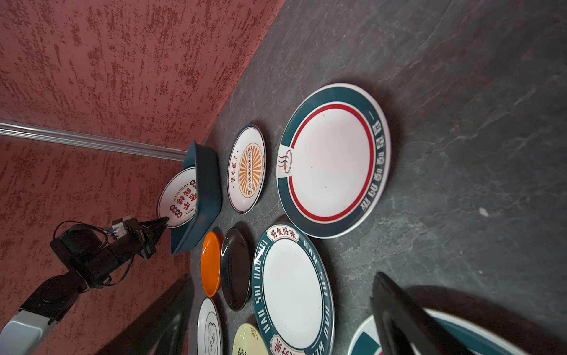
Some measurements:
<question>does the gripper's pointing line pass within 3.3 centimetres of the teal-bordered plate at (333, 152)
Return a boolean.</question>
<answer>False</answer>
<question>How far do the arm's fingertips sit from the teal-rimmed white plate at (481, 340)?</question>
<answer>That's about 14.4 centimetres.</answer>
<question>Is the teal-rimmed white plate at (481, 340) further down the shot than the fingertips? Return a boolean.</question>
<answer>True.</answer>
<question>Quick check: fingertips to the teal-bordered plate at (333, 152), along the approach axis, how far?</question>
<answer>Roughly 17.8 centimetres.</answer>
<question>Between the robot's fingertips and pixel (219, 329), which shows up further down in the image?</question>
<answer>Pixel (219, 329) is further down in the image.</answer>
